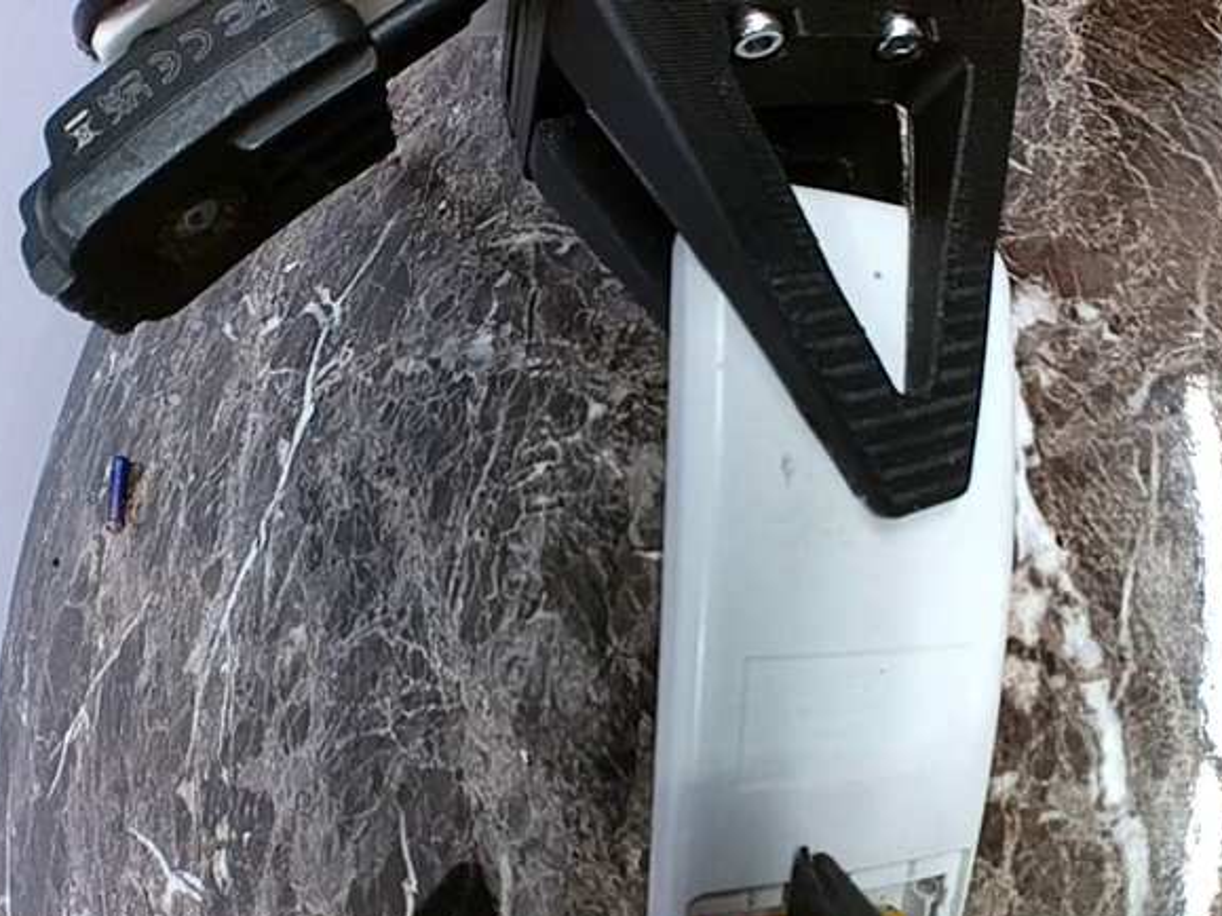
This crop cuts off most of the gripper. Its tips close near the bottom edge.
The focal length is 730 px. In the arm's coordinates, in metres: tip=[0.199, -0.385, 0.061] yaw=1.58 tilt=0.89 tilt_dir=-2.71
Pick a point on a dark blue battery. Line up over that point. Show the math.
Dark blue battery: at (121, 469)
Going straight down, the gripper lands at: (647, 892)
Error right in the image ≈ -0.324 m
Error up in the image ≈ 0.156 m
Image right, in the arm's axes = (cos(yaw), sin(yaw)) = (cos(1.58), sin(1.58)) = (-0.009, 1.000)
Image up, in the arm's axes = (-sin(yaw), cos(yaw)) = (-1.000, -0.009)
Move = error right × image right + error up × image up = -0.324 × (-0.009, 1.000) + 0.156 × (-1.000, -0.009) = (-0.153, -0.325) m
Target = tip + move = (0.199, -0.385) + (-0.153, -0.325) = (0.046, -0.710) m
Distance to move = √((-0.153)² + (-0.325)²) = 0.359 m
Already lined up (within 0.02 m)? 0.359 ≥ 0.02, so no
